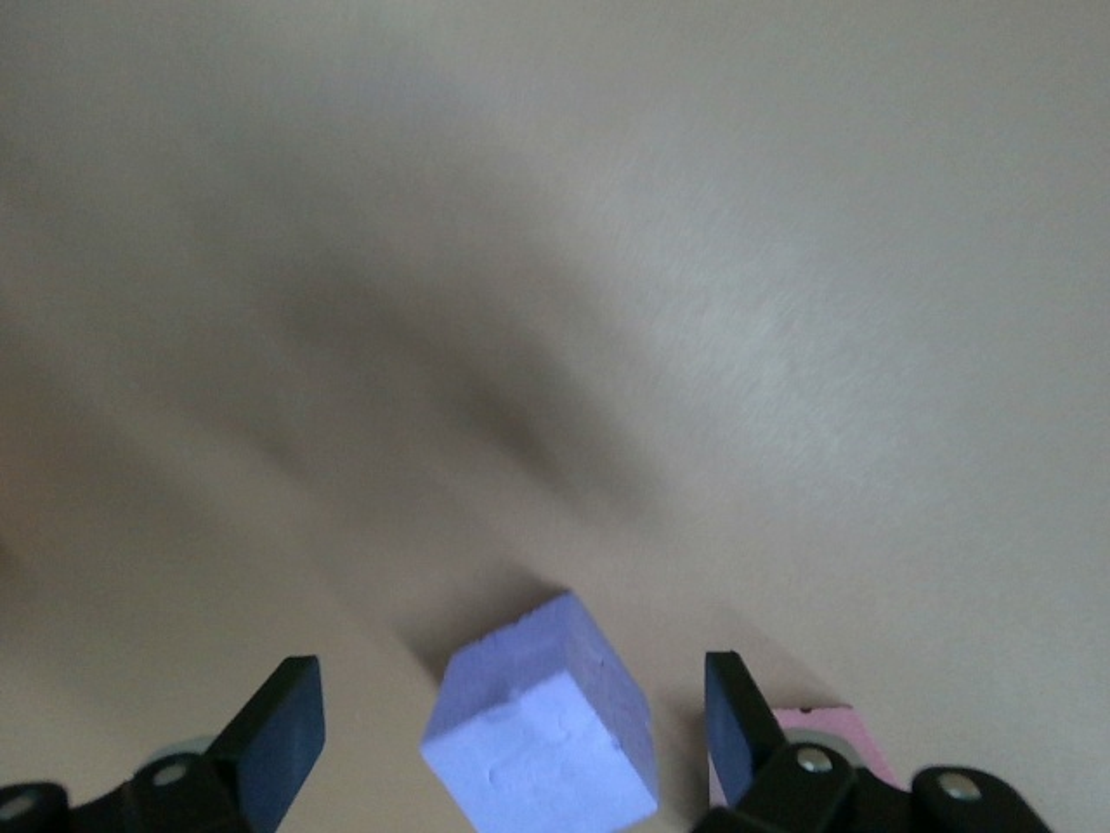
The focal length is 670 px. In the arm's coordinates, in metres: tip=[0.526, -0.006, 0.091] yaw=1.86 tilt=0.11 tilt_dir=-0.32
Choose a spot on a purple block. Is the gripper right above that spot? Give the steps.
Purple block: at (538, 736)
Spot straight below the gripper: (543, 524)
Offset right in the image ≈ 0.002 m
Offset up in the image ≈ -0.049 m
Image right, in the arm's axes = (cos(yaw), sin(yaw)) = (cos(1.86), sin(1.86)) = (-0.285, 0.958)
Image up, in the arm's axes = (-sin(yaw), cos(yaw)) = (-0.958, -0.285)
Move = offset right · image right + offset up · image up = 0.002 · (-0.285, 0.958) + (-0.049) · (-0.958, -0.285) = (0.046, 0.016) m
New position = tip + move = (0.526, -0.006) + (0.046, 0.016) = (0.572, 0.010) m
Length of the move = √(0.046² + 0.016²) = 0.049 m
Lined up (within 0.02 m)? 0.049 ≥ 0.02, so no
